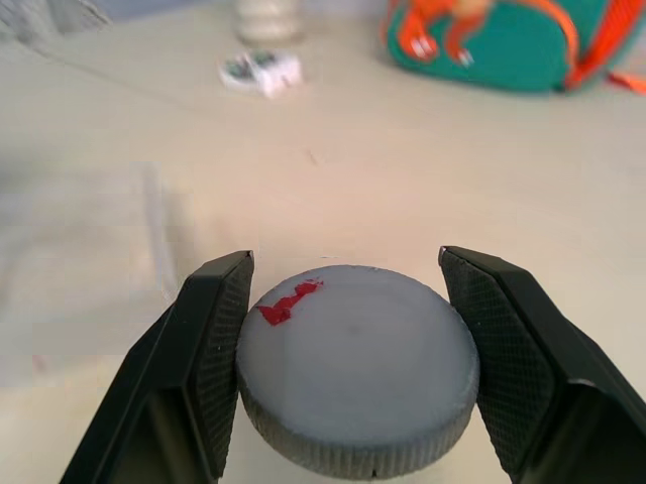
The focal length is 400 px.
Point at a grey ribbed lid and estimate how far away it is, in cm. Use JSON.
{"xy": [359, 367], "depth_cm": 7.1}
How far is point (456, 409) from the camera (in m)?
0.066
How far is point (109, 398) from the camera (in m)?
0.059
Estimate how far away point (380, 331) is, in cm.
7.8
